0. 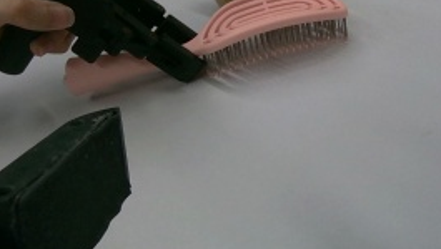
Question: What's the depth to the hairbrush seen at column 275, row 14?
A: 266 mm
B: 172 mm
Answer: A

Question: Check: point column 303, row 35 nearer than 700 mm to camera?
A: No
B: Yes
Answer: B

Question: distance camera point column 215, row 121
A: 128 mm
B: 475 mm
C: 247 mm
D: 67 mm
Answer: C

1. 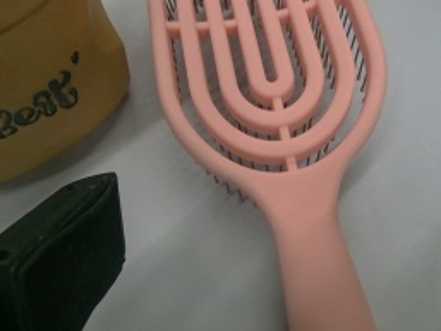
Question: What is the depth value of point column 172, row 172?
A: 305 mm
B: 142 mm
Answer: B

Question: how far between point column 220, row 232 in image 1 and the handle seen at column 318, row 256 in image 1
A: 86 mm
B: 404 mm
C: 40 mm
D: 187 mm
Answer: C

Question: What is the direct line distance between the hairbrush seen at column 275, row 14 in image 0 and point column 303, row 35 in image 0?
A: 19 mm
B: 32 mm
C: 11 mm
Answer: B

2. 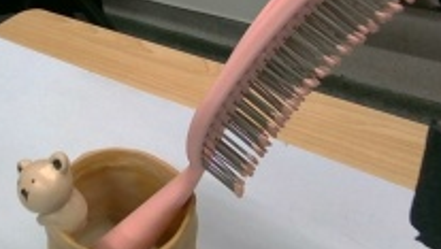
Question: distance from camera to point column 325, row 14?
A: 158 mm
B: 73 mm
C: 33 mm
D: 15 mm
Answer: A

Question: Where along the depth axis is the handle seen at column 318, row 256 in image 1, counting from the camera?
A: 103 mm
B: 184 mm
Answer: A

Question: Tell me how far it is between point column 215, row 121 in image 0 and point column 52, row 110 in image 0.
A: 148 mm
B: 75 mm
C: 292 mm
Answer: A

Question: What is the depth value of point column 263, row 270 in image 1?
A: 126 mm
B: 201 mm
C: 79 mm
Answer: A

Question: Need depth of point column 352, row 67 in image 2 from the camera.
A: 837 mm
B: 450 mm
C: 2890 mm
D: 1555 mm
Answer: D

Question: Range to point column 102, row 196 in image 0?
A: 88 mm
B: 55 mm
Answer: A

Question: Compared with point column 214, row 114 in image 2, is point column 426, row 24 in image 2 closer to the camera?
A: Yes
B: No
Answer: B

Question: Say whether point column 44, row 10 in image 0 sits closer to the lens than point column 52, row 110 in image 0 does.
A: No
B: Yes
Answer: B

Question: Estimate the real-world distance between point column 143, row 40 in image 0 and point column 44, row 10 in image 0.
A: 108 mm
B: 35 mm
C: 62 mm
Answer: C

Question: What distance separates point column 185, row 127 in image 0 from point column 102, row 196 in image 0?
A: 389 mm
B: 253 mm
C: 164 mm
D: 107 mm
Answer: C

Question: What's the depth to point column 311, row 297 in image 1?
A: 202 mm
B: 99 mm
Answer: B

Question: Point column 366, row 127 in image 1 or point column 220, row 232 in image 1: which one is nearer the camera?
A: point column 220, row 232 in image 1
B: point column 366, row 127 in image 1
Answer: B

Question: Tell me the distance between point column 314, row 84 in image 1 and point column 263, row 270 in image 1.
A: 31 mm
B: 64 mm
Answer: B

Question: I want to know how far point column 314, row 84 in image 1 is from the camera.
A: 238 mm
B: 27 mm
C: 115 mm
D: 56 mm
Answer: C

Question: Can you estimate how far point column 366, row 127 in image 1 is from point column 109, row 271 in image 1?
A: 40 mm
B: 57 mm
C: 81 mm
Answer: C

